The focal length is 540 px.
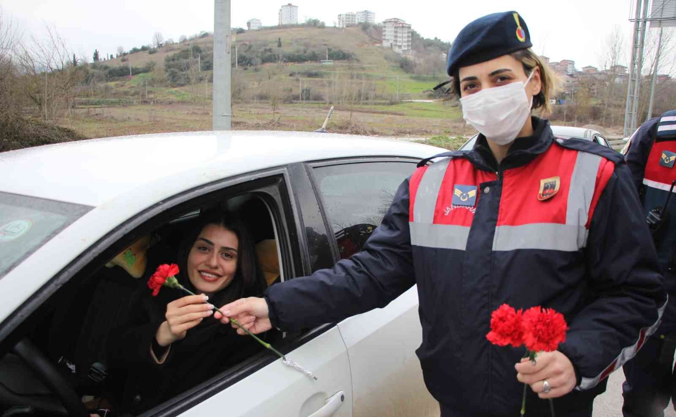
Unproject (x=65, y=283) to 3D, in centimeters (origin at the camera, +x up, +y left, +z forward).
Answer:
(-17, 62, 124)

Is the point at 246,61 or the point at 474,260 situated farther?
the point at 246,61

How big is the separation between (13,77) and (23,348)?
11.8 meters

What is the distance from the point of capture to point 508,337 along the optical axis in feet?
3.82

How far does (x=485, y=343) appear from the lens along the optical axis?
145 centimetres

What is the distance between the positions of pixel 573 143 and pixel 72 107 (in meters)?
17.6

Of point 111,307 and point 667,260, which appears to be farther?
point 667,260

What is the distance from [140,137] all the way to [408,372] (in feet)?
4.86

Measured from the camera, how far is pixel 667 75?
3119 cm

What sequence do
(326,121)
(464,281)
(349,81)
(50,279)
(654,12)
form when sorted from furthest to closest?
(349,81) → (654,12) → (326,121) → (464,281) → (50,279)

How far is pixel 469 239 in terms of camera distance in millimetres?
1475

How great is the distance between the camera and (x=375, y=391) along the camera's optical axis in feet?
6.31

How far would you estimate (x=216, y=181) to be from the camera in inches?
63.9

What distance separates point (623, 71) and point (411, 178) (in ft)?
127

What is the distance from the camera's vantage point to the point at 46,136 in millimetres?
11844

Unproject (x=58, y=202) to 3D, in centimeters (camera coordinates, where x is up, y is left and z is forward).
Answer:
(2, 76, 147)

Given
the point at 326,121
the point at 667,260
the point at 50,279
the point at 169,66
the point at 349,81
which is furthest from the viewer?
the point at 169,66

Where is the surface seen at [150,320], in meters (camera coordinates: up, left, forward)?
(-0.40, 0.67, 1.94)

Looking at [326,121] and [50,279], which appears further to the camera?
[326,121]

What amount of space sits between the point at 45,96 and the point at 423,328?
1519cm

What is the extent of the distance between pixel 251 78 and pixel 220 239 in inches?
2402

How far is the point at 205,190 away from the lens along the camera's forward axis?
5.16 feet

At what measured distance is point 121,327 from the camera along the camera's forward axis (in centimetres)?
198
